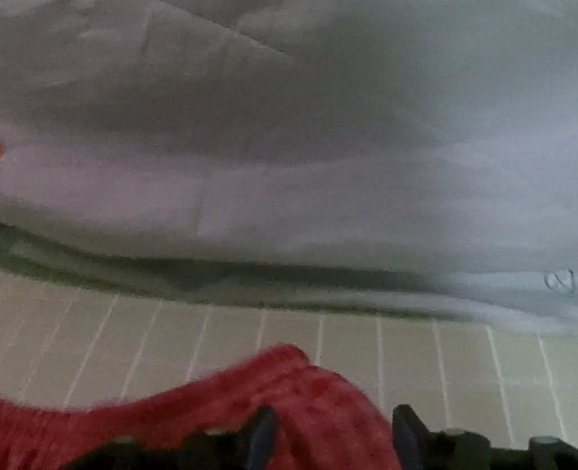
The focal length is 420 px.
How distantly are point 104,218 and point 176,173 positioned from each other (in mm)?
62

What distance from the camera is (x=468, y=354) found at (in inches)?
9.26

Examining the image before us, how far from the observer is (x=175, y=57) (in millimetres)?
203

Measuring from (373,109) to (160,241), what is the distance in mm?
152

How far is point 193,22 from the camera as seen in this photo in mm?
192

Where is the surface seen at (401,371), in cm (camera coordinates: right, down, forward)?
(6.5, 7.9, 22.9)

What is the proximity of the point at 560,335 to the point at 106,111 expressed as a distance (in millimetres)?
325

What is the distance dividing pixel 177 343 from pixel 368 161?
0.160 m

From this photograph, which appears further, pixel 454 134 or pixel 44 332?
pixel 44 332

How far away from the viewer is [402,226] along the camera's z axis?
23.8 cm

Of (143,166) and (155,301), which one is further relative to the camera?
(155,301)

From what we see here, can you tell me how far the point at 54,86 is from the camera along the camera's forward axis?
21.6 cm

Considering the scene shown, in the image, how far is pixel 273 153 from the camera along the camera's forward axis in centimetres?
22.7

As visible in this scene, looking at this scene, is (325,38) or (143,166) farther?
(143,166)

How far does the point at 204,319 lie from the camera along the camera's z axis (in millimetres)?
272

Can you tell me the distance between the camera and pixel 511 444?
181mm

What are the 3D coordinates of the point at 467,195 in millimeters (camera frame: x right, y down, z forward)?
(99, -25, 222)

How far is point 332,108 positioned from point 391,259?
3.87 inches

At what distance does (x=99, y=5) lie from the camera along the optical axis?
190 mm

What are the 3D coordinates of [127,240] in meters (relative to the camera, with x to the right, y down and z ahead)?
(-0.108, 0.000, 0.266)

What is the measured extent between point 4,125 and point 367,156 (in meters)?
0.239

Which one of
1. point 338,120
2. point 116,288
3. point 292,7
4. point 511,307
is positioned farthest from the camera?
point 116,288

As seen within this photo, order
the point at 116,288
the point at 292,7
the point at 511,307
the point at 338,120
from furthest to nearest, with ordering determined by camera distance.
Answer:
the point at 116,288
the point at 511,307
the point at 338,120
the point at 292,7
